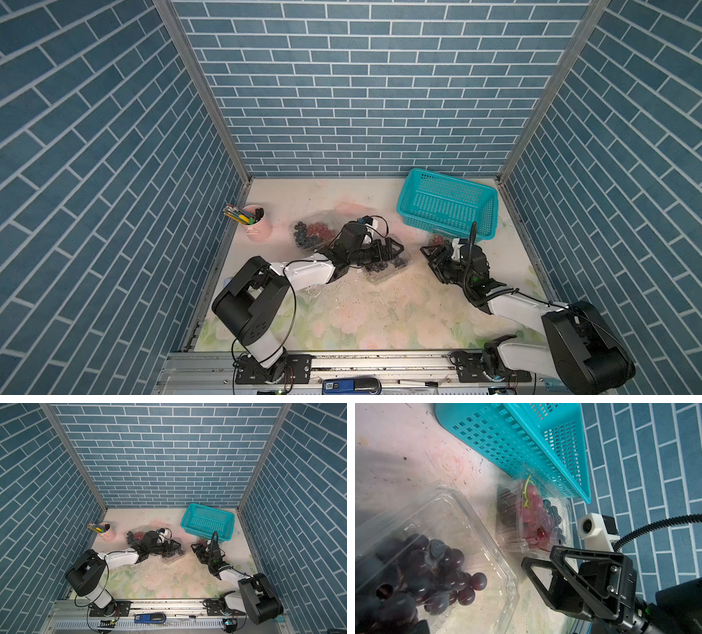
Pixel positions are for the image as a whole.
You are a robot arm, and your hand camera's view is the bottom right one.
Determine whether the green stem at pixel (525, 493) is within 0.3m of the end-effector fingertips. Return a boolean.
true

